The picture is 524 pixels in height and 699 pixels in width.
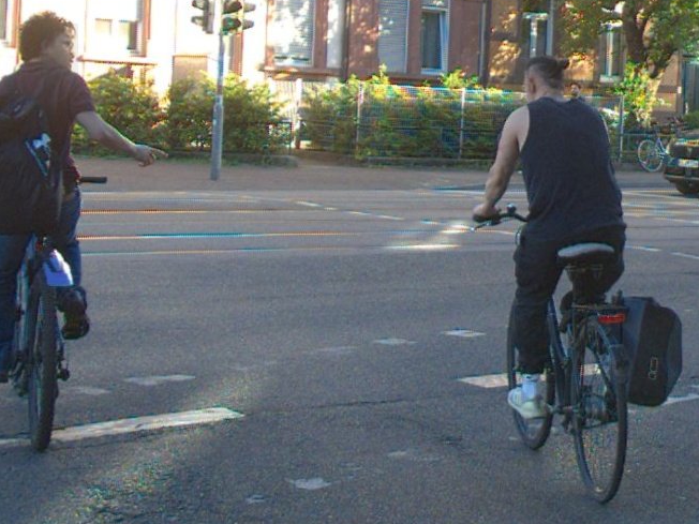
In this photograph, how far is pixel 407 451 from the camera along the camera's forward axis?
775 centimetres

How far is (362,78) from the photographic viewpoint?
37.8 metres

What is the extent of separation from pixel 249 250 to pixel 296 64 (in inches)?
841

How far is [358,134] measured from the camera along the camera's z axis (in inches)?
1326

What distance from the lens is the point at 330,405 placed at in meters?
8.79

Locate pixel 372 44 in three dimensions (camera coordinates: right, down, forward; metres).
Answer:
(0.48, -4.52, 37.96)

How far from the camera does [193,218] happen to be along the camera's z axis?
19897 mm

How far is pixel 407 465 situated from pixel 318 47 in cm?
3042

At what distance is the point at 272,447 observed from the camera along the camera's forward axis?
7.82 meters

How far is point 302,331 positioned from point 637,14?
27194mm

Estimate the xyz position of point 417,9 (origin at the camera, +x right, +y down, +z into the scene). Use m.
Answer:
(1.48, -5.37, 38.60)

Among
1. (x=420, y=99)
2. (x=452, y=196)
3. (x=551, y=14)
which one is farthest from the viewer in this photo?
(x=551, y=14)

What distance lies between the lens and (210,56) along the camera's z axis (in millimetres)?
33531

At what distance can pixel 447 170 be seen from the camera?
33245 millimetres

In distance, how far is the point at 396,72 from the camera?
126ft

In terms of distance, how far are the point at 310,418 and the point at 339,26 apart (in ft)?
97.4

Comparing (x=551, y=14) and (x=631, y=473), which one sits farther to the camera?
(x=551, y=14)

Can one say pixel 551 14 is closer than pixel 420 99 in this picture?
No

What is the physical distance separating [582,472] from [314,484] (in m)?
1.14

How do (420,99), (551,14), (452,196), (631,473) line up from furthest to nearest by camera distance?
(551,14)
(420,99)
(452,196)
(631,473)

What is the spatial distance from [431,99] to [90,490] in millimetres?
27168

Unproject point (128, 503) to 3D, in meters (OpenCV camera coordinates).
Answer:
(-0.82, 0.86, 6.84)
